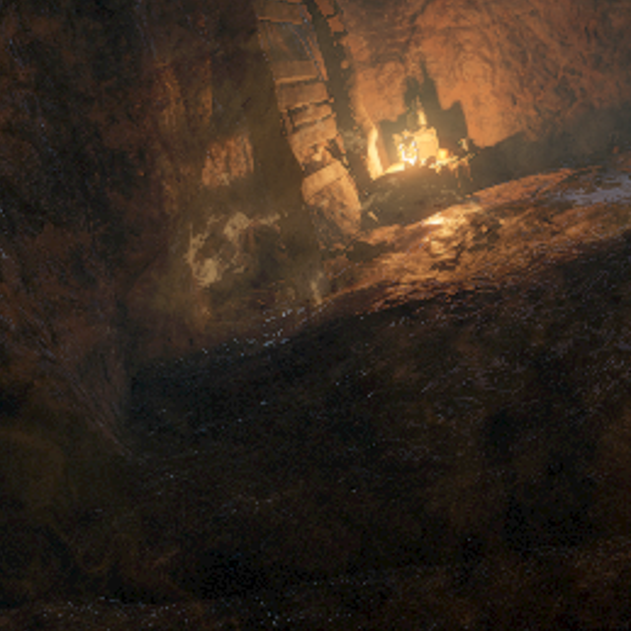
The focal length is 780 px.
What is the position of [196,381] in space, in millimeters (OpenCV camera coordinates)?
(-853, 470, 6550)

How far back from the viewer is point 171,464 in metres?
5.03

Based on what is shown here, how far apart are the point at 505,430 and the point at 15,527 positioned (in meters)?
2.51

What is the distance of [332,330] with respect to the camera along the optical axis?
637cm

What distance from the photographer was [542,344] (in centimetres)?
503

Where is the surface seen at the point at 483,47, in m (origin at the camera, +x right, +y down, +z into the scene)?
(2.57, -4.12, 11.33)

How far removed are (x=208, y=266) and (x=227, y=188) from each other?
907mm

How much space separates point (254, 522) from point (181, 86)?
4.66 meters

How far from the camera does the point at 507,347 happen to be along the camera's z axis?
200 inches

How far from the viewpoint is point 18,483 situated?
4.53 m

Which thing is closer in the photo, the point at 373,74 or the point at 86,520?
the point at 86,520

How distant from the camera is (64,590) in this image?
4197 millimetres

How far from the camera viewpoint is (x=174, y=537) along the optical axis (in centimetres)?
423

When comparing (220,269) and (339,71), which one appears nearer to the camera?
(220,269)

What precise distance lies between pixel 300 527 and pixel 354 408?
3.87ft

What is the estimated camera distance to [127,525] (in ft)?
14.5

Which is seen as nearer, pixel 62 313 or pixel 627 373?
pixel 627 373

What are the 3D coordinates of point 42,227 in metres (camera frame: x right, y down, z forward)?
(-1.79, -0.64, 5.83)

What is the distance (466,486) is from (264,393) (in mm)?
2275

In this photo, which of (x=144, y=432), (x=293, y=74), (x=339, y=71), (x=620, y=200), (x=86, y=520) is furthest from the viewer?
(x=339, y=71)

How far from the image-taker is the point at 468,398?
14.9 ft

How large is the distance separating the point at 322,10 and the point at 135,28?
13.0 ft

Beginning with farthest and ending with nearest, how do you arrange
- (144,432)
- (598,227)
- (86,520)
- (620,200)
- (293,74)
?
1. (293,74)
2. (620,200)
3. (598,227)
4. (144,432)
5. (86,520)
